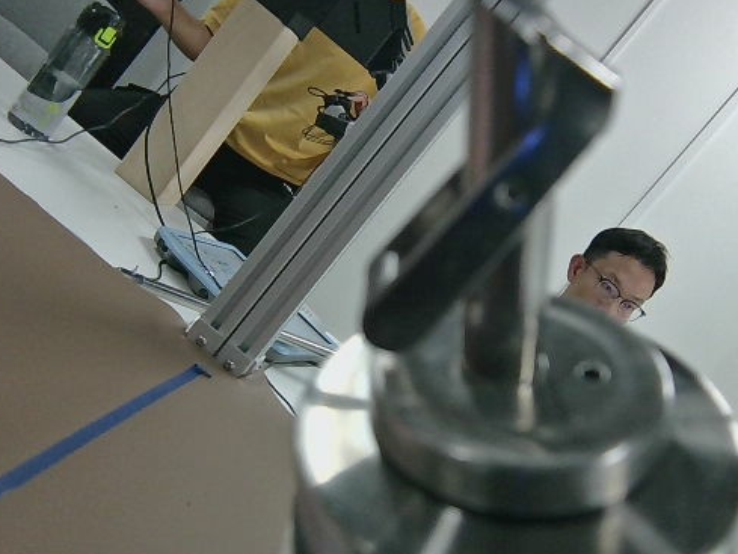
Q1. Please tell me the depth of pixel [29, 310] as seen from the camera. Tell me briefly.
A1. Somewhere near 0.512 metres.

Q2. Camera-to-pixel [6, 138] range? Tell me briefly.
A2. 1.073 metres.

Q3. Which has the lower depth value, pixel [725, 92] or pixel [276, 263]? Tell me briefly.
A3. Pixel [276, 263] is in front.

Q4. How far does pixel [29, 310] sit from pixel [735, 12]? Tell me briefly.
A4. Best guess: 2.573 metres.

Q5. How far back from the lens is pixel [735, 12]? Tell me briefly.
A5. I'd estimate 2.362 metres.

Q6. Estimate, in the real 3D scene, the distance from pixel [6, 138] to pixel [655, 184]. Tell me briefly.
A6. About 2.078 metres, straight-line.

Q7. Checking: how far is pixel [276, 263] from pixel [725, 92]? Tell me briefly.
A7. That's roughly 2.310 metres.

